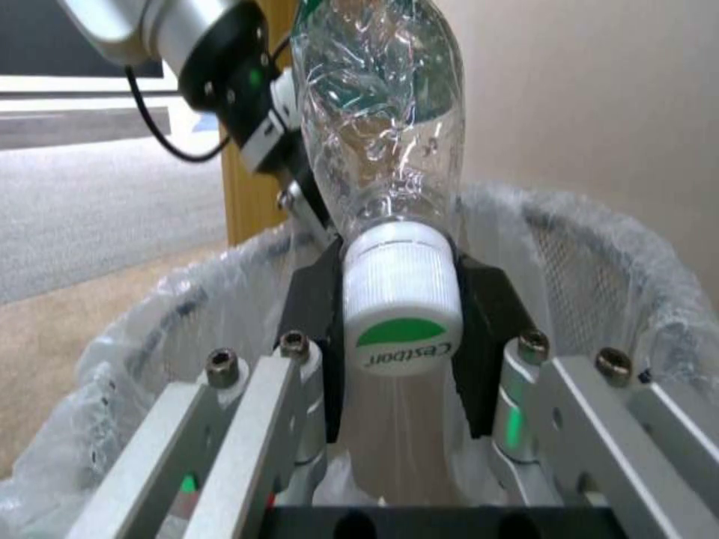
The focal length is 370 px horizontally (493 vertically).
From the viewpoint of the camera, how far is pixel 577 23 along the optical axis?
700 mm

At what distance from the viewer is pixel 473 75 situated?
876mm

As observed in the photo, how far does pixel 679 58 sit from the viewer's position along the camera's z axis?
607mm

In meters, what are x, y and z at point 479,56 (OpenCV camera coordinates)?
(0.284, -0.371, 0.857)

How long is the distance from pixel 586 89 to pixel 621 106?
2.66 inches

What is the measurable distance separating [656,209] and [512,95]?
0.330 metres

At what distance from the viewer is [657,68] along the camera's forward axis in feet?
2.066

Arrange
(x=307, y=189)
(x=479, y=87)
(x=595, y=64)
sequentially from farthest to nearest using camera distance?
(x=479, y=87) → (x=595, y=64) → (x=307, y=189)

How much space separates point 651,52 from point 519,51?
0.237 m

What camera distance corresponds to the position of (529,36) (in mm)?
767

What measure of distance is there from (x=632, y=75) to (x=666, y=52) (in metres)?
0.050

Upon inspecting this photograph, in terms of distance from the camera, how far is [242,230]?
586 mm

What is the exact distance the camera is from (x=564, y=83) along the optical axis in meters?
0.739

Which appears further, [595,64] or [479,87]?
[479,87]

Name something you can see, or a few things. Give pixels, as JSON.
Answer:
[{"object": "clear bottle", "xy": [374, 128]}]

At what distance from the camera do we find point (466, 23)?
86.1 centimetres

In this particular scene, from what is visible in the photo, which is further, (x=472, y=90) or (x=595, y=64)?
(x=472, y=90)

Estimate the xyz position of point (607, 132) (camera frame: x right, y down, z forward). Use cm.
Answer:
(48.1, -19.4, 70.1)
